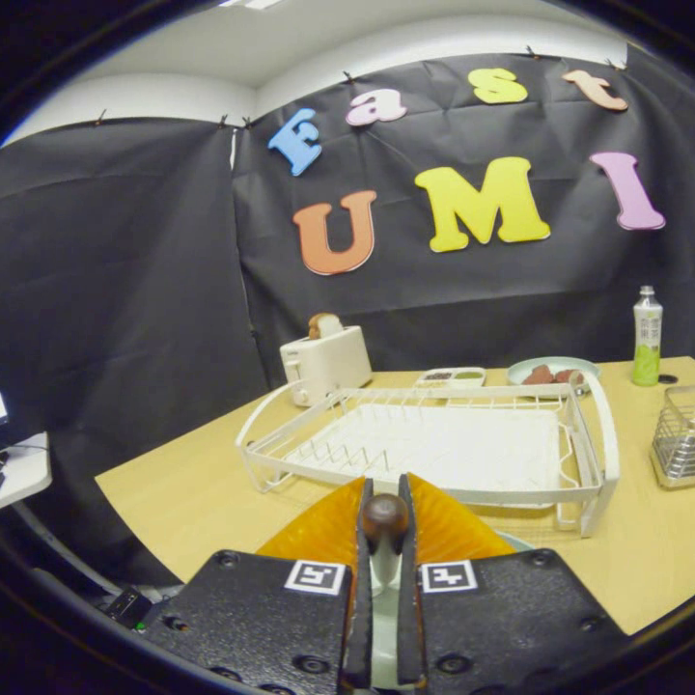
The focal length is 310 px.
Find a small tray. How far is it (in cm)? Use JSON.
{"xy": [450, 377], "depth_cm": 78.1}
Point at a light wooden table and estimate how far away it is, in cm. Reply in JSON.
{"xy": [197, 492], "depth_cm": 35.9}
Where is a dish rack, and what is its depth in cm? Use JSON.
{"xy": [438, 444], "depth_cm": 42.3}
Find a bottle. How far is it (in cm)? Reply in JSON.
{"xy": [647, 336], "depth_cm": 43.5}
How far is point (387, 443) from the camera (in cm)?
44.8
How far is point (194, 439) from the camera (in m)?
0.57
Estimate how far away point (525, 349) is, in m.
0.81
